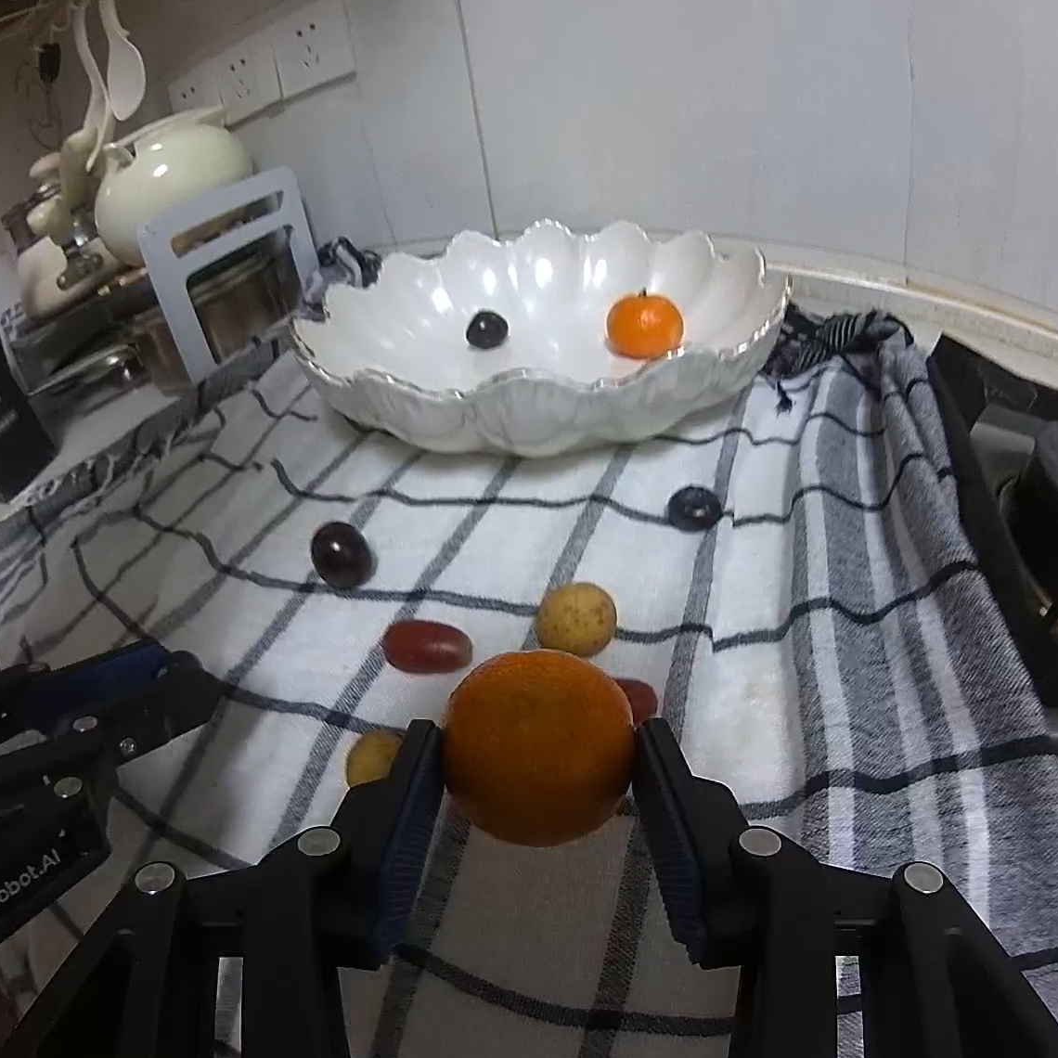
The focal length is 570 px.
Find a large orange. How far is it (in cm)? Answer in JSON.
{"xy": [536, 751], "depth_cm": 10.1}
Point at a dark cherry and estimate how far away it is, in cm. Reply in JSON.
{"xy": [341, 554], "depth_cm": 22.2}
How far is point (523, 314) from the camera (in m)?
0.39
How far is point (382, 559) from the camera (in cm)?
24.2
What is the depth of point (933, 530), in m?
0.17
